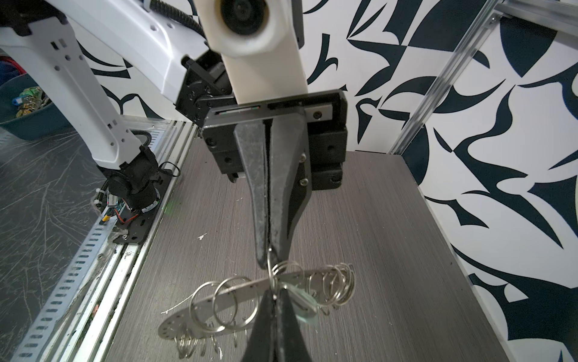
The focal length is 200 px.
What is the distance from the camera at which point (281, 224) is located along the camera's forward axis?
0.334 ft

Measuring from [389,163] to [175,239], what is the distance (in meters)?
0.68

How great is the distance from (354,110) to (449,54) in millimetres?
261

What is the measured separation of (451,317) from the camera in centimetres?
40.7

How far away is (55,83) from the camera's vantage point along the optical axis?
26.5 centimetres

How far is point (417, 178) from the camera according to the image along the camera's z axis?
0.66 m

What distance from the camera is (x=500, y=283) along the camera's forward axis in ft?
1.40

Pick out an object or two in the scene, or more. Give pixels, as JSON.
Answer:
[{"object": "keyring", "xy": [238, 290]}]

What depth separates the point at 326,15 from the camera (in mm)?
491

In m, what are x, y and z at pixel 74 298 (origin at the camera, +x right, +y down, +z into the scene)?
(-0.359, 0.193, 0.360)

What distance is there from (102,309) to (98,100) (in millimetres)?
331

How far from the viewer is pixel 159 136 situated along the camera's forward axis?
0.64 metres

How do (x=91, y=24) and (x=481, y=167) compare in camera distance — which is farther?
(x=481, y=167)

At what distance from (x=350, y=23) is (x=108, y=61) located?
658 millimetres

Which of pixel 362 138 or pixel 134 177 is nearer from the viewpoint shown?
pixel 134 177

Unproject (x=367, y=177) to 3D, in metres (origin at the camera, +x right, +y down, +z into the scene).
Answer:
(0.284, -0.017, 0.629)

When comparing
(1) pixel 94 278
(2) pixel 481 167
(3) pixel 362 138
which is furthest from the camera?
(3) pixel 362 138

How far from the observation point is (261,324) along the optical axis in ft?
0.23
